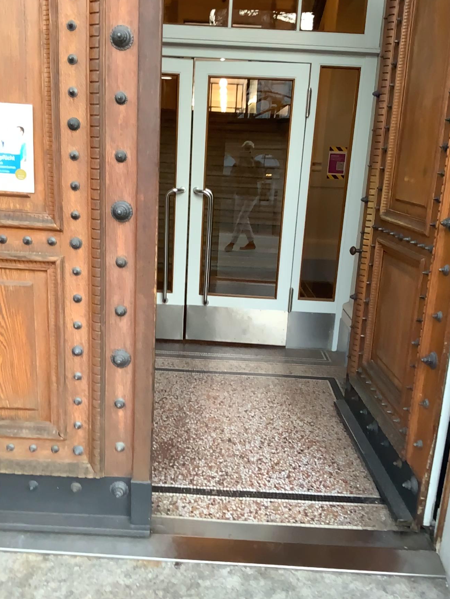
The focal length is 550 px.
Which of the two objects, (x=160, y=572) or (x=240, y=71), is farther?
(x=240, y=71)

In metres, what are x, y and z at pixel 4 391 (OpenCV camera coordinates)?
(-0.87, 0.37, 2.18)

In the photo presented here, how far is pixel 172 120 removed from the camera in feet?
13.7

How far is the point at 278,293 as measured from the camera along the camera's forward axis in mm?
4446

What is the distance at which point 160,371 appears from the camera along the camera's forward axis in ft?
12.8

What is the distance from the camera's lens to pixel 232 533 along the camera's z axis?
7.57ft

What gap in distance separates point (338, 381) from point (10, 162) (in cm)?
262

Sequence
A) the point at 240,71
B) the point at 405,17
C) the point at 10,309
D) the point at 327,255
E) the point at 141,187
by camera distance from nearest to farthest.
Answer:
the point at 141,187
the point at 10,309
the point at 405,17
the point at 240,71
the point at 327,255

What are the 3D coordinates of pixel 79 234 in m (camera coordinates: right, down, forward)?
(-0.53, -0.24, 1.99)

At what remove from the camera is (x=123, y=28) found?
5.79ft

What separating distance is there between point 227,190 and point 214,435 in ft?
6.48

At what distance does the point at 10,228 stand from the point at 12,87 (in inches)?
19.5

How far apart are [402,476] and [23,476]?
66.0 inches

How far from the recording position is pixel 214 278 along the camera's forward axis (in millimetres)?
4434

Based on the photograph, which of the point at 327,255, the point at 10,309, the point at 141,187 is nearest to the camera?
the point at 141,187

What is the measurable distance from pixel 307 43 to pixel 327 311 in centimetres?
204

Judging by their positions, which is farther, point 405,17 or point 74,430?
point 405,17

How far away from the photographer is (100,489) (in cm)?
228

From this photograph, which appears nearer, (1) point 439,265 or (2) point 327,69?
(1) point 439,265

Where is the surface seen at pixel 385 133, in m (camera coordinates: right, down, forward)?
(0.85, -0.88, 2.91)

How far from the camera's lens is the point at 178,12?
3923mm

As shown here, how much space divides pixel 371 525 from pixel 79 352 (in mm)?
1457

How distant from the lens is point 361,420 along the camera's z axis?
299 centimetres
